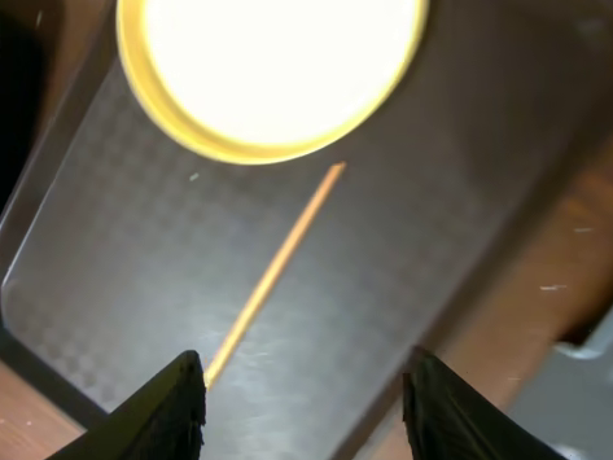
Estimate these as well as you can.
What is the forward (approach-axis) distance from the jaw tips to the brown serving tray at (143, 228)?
0.195 m.
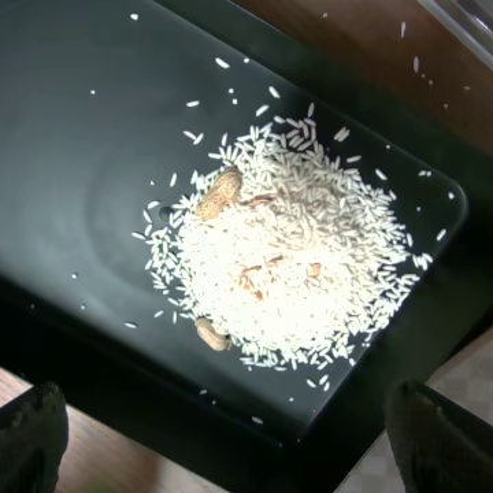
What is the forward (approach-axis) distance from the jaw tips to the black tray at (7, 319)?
0.120 m.
